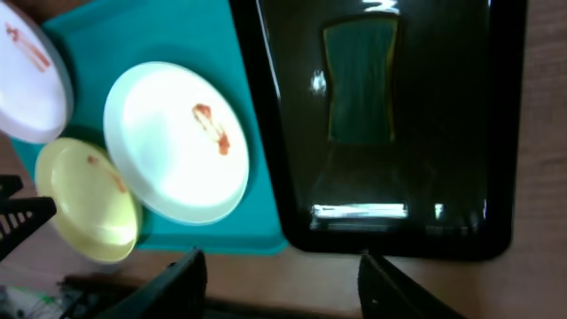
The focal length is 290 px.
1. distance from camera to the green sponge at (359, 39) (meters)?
Close to 0.232 meters.
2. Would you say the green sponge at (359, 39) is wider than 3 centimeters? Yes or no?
yes
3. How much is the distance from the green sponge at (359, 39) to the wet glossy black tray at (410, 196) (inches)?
Roughly 5.8 inches.
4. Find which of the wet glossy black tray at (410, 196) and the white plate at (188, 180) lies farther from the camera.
the white plate
